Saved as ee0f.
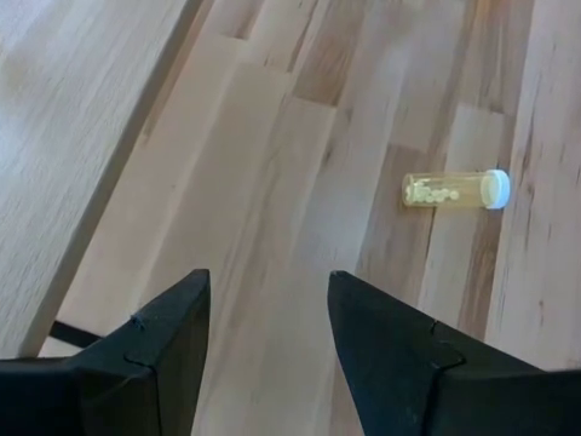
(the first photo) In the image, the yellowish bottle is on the right.
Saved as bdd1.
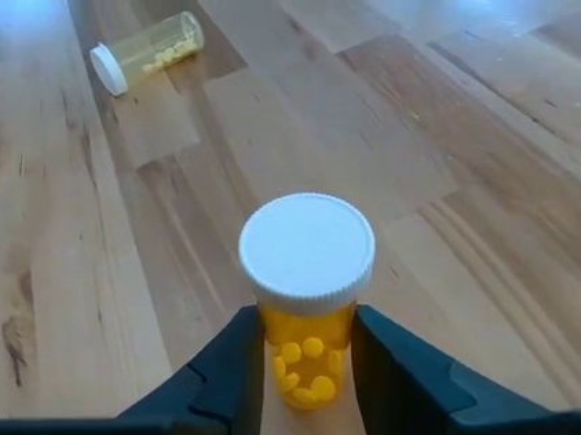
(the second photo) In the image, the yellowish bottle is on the left.
